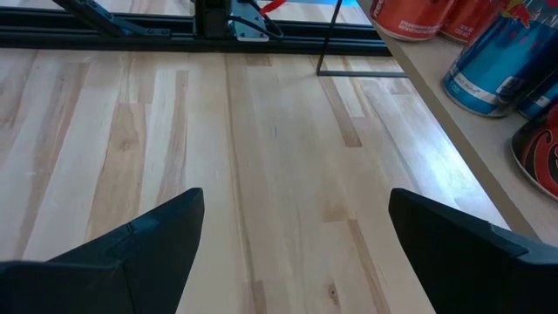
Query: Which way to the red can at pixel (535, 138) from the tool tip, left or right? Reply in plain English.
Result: The lateral correction needed for the red can at pixel (535, 138) is to the right.
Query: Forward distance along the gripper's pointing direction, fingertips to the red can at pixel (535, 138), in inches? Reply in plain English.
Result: In the pointing direction, the distance still to close between the jaws and the red can at pixel (535, 138) is 2.3 in.
